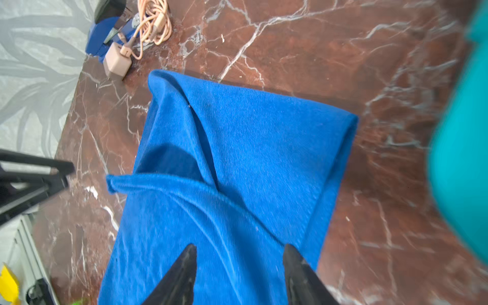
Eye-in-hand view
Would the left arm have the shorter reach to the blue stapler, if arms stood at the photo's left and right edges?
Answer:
yes
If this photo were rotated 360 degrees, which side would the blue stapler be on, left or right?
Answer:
left
